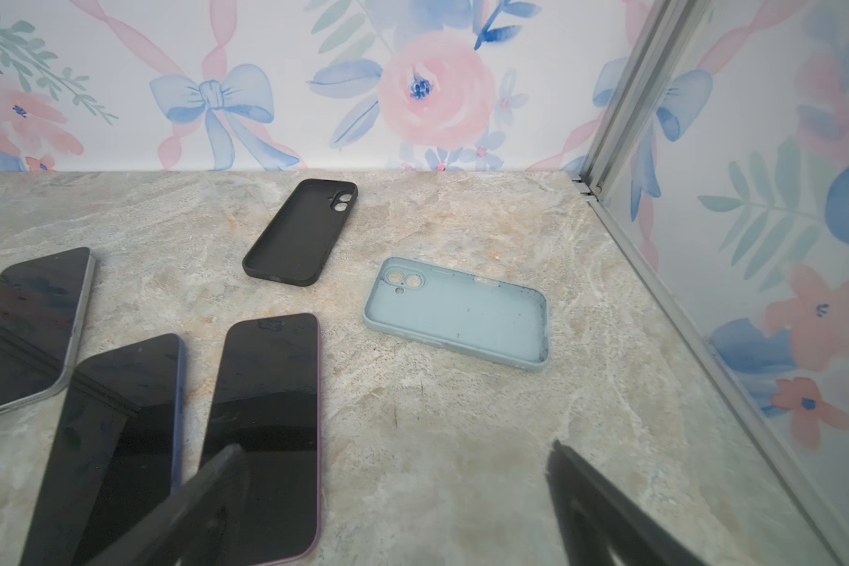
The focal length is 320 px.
**If you want to line up with the light blue case near (458,313), is it a left or a right move?**
right

**Sideways distance, fingertips to the purple-edged phone near (267,416)? Measure in centimeters. Round it.**
left 8 cm

**How far off are the gripper fingertips from the silver-edged phone near (21,327)? Measure in centimeters. Round it.**
34 cm

**Still short of the purple-edged phone near (267,416) after the jaws advance 4 cm straight ahead?**
yes

**Tell me the distance between the camera and the blue-edged phone near (114,441). Measure in centimeters. Round it.**
20 cm

**Ignoring left-right and up-down, how far ahead of the fingers along the tool axis is the black phone case near (301,231)? Measure in centimeters. Round it.**
26 cm

**Along the gripper's axis, how far is the light blue case near (458,313) ahead of the jaws? Measure in centimeters. Round it.**
16 cm

